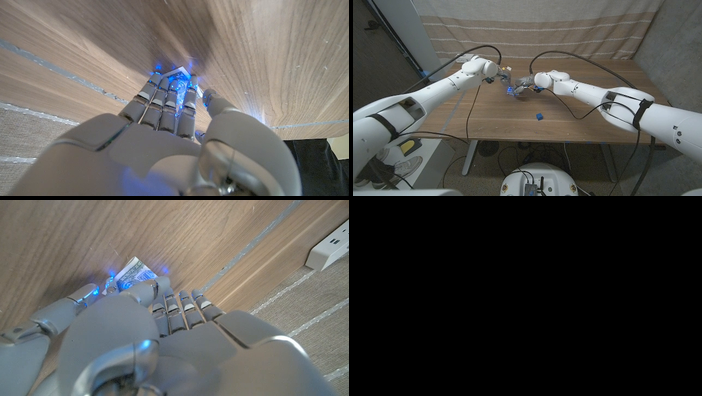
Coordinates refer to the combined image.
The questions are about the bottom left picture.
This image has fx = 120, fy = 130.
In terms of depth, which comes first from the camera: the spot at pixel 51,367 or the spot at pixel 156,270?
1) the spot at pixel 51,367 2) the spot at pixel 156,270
2

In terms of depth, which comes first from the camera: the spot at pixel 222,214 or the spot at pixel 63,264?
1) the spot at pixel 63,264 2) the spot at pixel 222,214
1

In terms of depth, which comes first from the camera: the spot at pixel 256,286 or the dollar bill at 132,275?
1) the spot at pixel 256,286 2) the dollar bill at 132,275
2

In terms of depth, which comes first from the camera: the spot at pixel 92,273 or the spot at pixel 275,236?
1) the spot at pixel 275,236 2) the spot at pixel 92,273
2

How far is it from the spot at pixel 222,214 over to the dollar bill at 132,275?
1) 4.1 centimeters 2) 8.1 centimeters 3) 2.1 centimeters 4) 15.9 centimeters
4

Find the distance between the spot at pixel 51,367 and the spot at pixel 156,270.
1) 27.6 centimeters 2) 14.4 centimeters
1

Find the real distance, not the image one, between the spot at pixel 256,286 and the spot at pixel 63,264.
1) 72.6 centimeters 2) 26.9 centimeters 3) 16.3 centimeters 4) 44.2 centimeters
4

